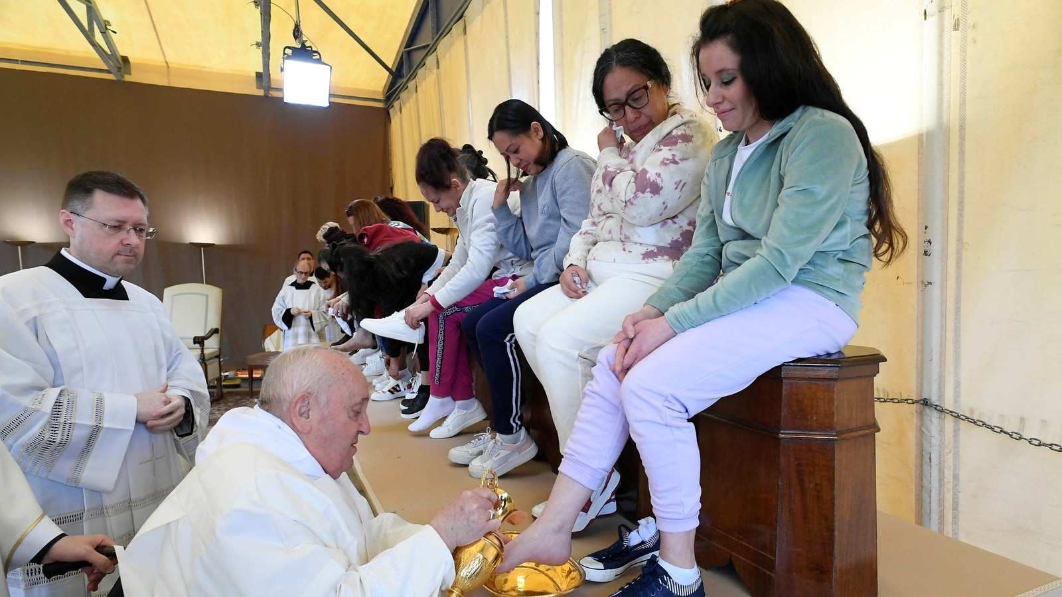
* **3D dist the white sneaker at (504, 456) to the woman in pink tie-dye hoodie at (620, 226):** 0.7 m
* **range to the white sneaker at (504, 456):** 1.9 m
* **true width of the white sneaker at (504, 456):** 0.1 m
